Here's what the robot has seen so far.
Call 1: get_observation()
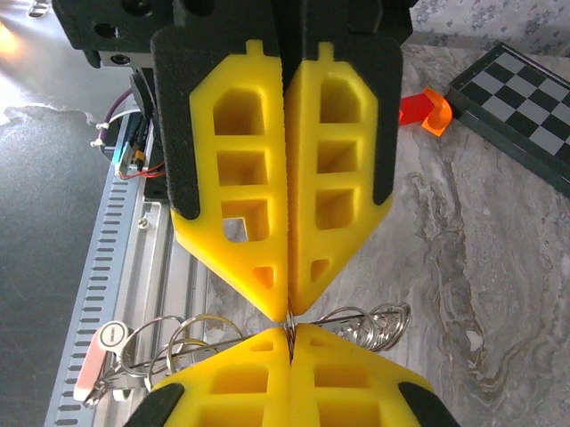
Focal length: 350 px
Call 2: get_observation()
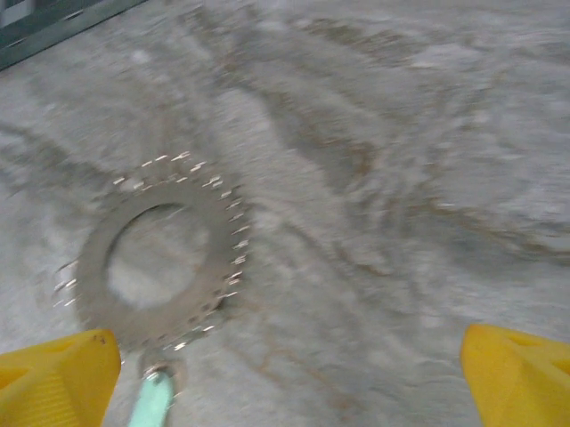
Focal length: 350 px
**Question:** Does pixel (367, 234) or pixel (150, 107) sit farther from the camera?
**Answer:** pixel (150, 107)

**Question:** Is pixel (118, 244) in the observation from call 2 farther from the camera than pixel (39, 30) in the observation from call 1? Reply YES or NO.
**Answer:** NO

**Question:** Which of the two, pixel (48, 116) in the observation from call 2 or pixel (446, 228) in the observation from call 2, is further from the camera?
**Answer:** pixel (48, 116) in the observation from call 2

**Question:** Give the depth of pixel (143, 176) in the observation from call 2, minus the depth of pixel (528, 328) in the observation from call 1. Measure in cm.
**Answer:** -8.7 cm

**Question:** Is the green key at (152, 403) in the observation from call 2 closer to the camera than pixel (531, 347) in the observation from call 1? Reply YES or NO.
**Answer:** YES

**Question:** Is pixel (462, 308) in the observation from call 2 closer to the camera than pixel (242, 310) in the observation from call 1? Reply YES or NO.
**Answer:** YES

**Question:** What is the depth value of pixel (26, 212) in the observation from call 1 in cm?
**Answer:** 38.9 cm

